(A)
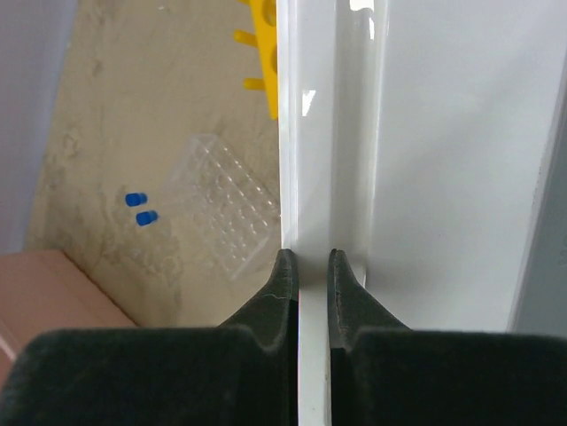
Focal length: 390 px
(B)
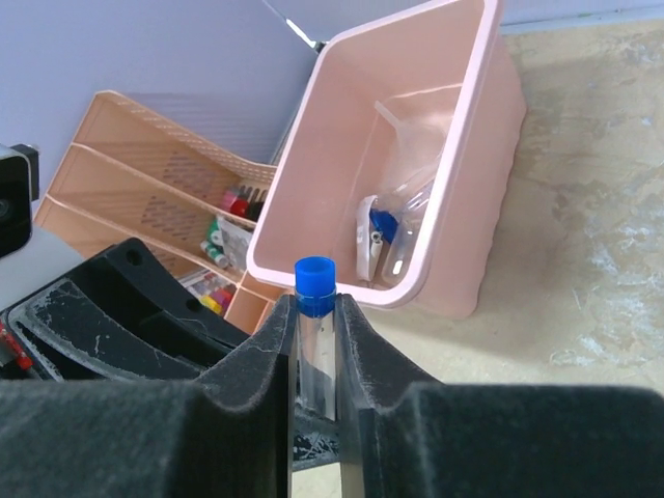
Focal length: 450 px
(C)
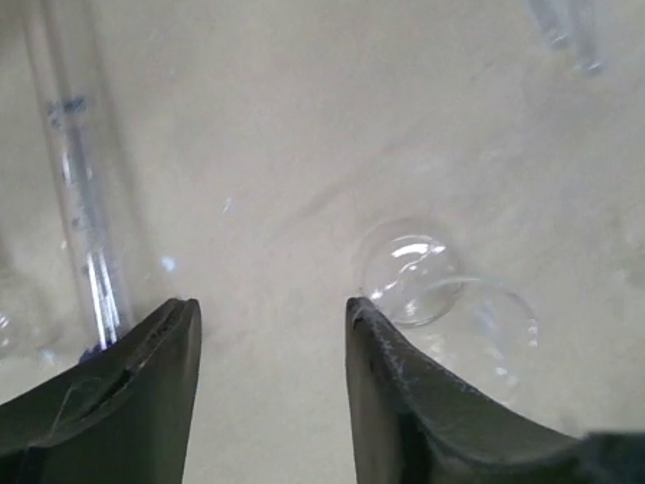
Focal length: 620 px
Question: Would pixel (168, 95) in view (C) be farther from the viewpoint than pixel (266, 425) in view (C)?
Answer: No

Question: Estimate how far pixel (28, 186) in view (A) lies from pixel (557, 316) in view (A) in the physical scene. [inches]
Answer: 29.1

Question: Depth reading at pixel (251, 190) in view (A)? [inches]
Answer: 15.6

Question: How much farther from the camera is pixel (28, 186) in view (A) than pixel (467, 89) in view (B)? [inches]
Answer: 12.1

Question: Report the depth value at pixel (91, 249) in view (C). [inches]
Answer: 10.4

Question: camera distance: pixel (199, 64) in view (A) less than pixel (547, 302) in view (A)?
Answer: No

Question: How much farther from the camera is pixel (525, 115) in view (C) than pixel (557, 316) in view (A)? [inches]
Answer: 4.5

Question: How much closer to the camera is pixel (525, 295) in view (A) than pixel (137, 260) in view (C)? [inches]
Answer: 4.7

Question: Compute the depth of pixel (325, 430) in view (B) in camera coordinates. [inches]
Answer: 6.0

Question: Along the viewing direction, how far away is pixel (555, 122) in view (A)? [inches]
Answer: 5.0

